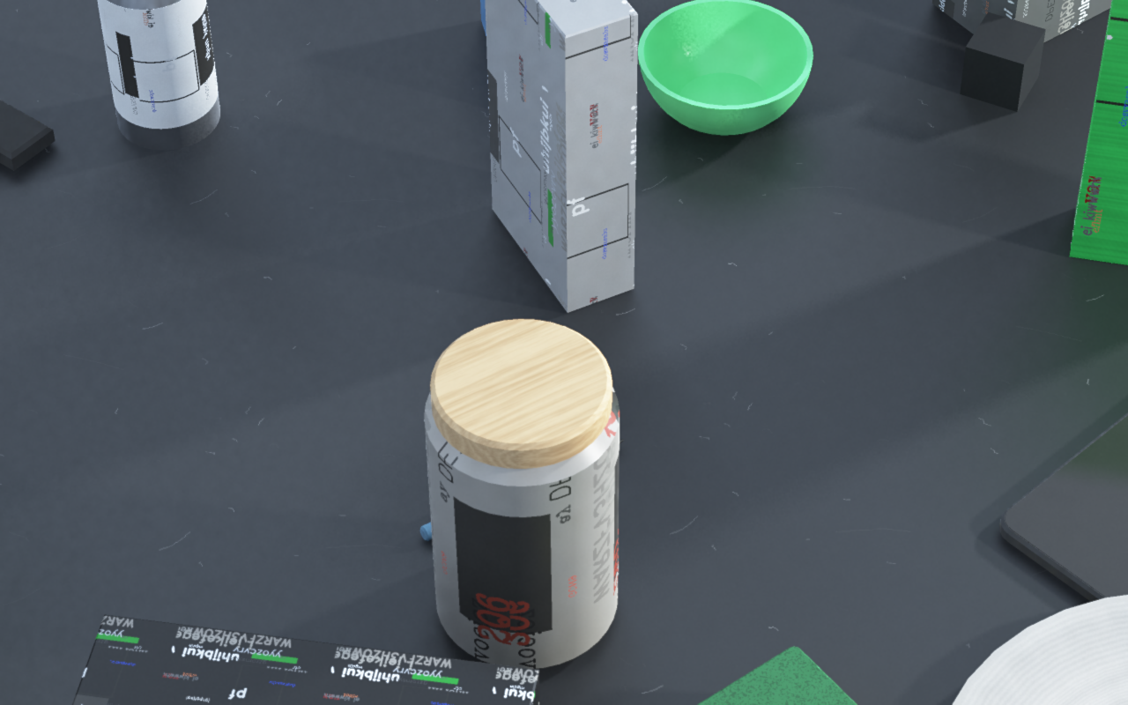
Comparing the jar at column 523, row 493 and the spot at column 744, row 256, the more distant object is the spot at column 744, row 256.
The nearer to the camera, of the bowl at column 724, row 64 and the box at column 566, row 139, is the box.
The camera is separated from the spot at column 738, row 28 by 1.48 m.
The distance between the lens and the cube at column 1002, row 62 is 1.45 m.
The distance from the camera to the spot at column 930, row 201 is 1.42 m.
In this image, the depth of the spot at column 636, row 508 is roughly 1.27 m.
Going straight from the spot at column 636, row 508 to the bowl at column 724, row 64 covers 0.32 m.
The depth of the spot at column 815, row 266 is 1.39 m.
